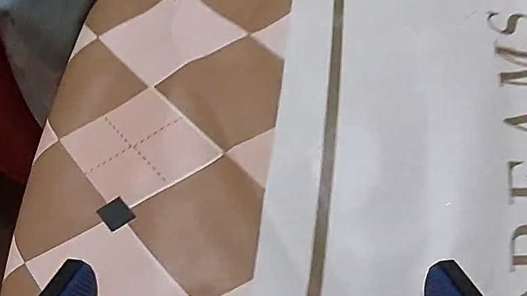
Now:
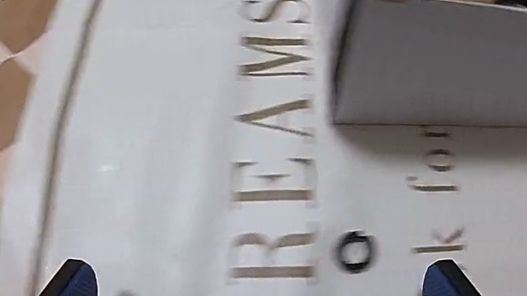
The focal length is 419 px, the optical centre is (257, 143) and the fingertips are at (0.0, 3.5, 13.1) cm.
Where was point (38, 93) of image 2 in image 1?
[293, 78]
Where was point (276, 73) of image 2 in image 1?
out of view
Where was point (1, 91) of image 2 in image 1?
[238, 71]
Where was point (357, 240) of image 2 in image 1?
out of view
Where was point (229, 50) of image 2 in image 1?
[487, 57]
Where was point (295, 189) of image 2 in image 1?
out of view
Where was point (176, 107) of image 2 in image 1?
[449, 106]
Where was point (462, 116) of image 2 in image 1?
out of view
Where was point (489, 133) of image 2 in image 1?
out of view
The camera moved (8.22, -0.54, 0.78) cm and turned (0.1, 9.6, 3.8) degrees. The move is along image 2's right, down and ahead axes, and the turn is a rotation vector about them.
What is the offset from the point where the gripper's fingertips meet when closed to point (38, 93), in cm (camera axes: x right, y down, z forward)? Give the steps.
Match in image 1: (293, 78)
Lens distortion: too large to triangulate
Depth: about 16.8 cm
Right of the camera: about -9.8 cm
Down from the camera: about -2.3 cm
Offset = (right, down, depth) - fingertips = (-9.8, -2.3, 16.8) - (0.0, 3.5, 13.1) = (-9.8, -5.8, 3.7) cm
Between the fingers? no
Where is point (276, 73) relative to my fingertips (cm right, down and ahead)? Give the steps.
Match in image 1: out of view, so can't triangulate
Depth: about 16.6 cm
Right of the camera = (x - centre x) * depth / focal length = (276 - 257) * 16.6 / 419 = 0.8 cm
Down from the camera = (y - centre y) * depth / focal length = (73 - 143) * 16.6 / 419 = -2.8 cm
Offset = (right, down, depth) - fingertips = (0.8, -2.8, 16.6) - (0.0, 3.5, 13.1) = (0.8, -6.3, 3.5) cm
Between the fingers? no
